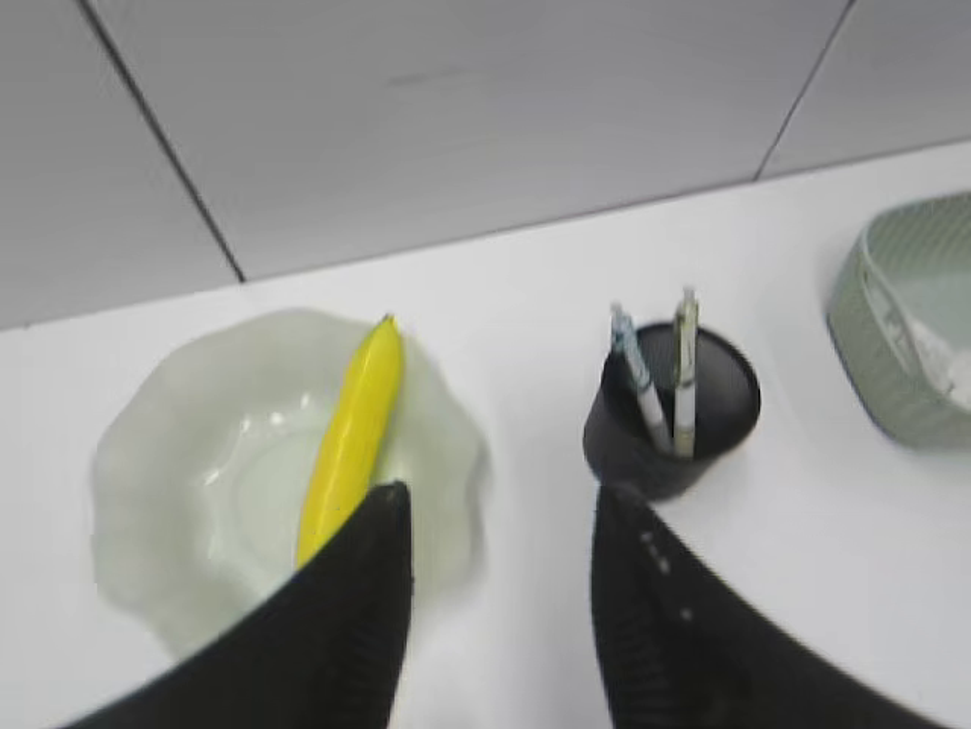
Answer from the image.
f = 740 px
do i go right to grab the banana? Answer yes or no.
=> no
Would a 60 centimeters advance of the TCP along its approach vector fall short of the plate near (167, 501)? Answer yes or no.
=> no
Along the approach direction, how far must the gripper still advance to reach the banana (centimetres)? No need to be exact. Number only.
=> 28
How far is the plate displaced sideways from the gripper fingers (centimetres)? No need to be exact.
=> 19 to the left
